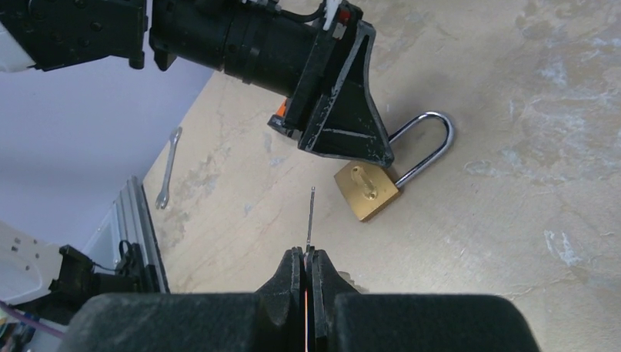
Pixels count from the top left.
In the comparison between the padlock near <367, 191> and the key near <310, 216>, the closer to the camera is the padlock.
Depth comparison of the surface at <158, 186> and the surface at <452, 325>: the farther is the surface at <158, 186>.
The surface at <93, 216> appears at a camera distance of 0.732 m.
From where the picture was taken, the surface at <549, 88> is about 0.247 m away.
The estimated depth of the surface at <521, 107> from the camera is 0.255 m.
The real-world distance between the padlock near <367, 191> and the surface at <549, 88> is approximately 0.160 m.
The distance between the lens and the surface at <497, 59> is 0.281 m.
